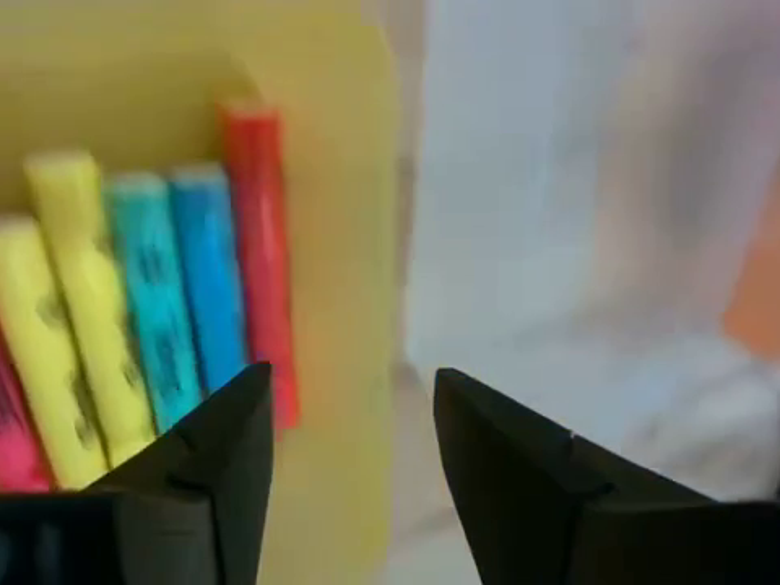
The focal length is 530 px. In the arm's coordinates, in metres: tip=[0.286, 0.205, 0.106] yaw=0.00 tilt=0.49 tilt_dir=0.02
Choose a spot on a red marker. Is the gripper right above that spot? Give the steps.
Red marker: at (260, 244)
Spot straight below the gripper: (237, 289)
Error right in the picture: about 0.009 m
Error up in the picture: about 0.014 m
Picture right, in the arm's axes = (cos(yaw), sin(yaw)) = (cos(0.00), sin(0.00)) = (1.000, 0.000)
Picture up, in the arm's axes = (-sin(yaw), cos(yaw)) = (0.000, 1.000)
Move = error right * picture right + error up * picture up = 0.009 * (1.000, 0.000) + 0.014 * (0.000, 1.000) = (0.009, 0.014) m
Target = tip + move = (0.286, 0.205) + (0.009, 0.014) = (0.295, 0.219) m
Distance to move = sqrt(0.009^2 + 0.014^2) = 0.017 m
Lined up (within 0.02 m)? 0.017 < 0.02, so yes
